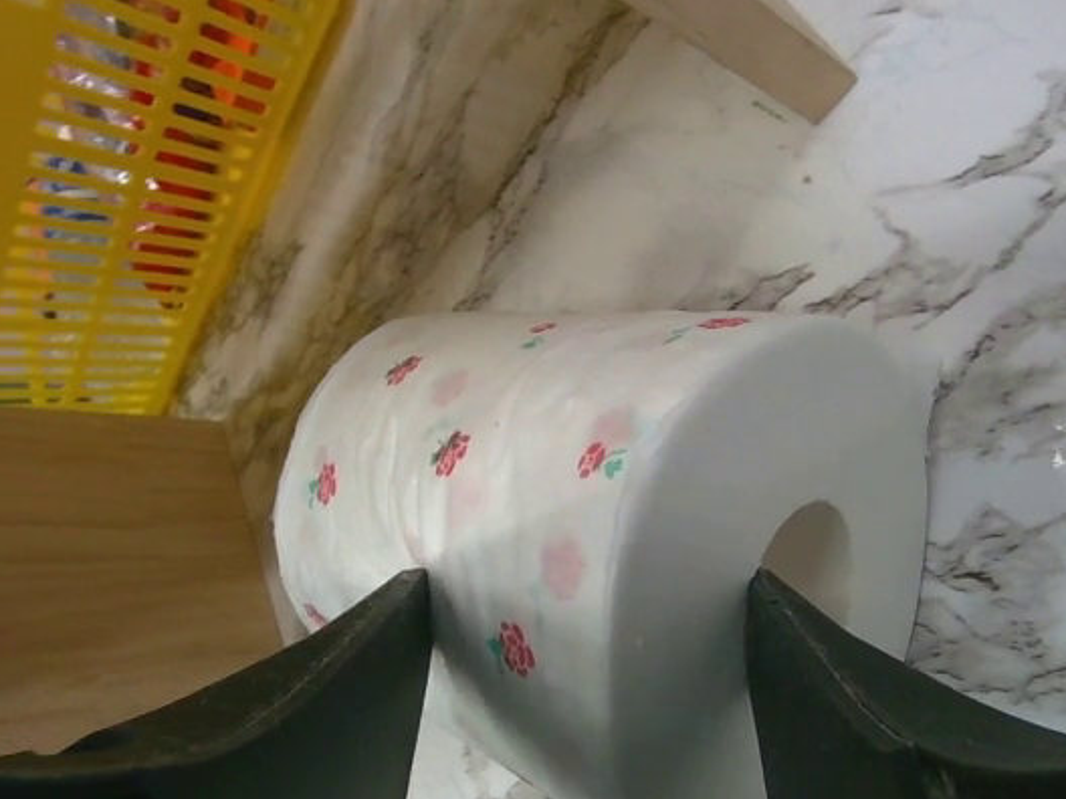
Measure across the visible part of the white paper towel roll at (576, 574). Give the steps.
Real span ≈ 9.0 cm
Opposite edges: (474, 737), (741, 313)
Span in pixels = √((741 − 474)² + (737 − 313)²) = 501 px
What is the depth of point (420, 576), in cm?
14.1
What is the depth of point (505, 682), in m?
0.131
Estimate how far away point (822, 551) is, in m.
0.156
